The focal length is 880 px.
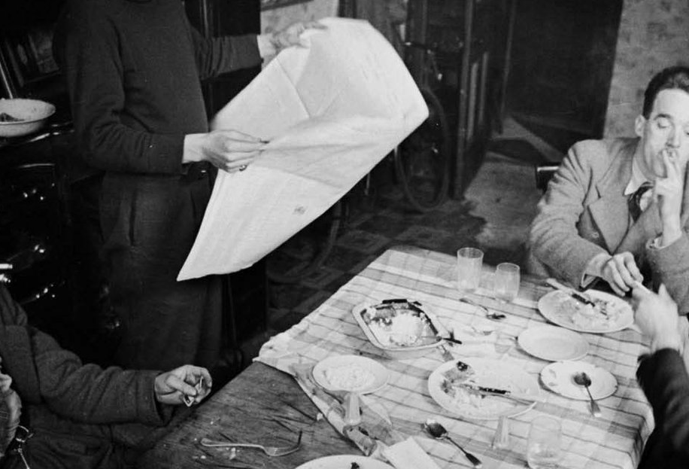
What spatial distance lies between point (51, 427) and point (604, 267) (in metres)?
1.36

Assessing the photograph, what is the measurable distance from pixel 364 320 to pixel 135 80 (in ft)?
2.50

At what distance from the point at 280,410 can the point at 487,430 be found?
0.45m

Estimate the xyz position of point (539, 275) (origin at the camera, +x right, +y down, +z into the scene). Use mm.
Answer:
(491, 104, 2194)

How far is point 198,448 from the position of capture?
1809mm

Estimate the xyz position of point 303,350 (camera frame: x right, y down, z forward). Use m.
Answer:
(-0.10, 0.27, 2.08)

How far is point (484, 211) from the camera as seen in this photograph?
6.95ft

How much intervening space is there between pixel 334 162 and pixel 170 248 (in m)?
0.42

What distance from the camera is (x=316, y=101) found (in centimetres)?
202

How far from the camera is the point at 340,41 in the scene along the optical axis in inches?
78.9

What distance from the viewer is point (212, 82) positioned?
1980 millimetres

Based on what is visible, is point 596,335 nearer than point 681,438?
No

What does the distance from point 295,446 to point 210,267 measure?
1.54 ft

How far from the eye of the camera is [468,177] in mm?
2106

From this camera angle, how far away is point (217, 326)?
6.93 ft

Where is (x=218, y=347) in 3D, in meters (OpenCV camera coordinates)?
(-0.30, 0.27, 2.13)

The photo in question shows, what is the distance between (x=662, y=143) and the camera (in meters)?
2.00

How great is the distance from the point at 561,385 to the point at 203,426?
2.62 feet

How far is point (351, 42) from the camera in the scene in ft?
6.58
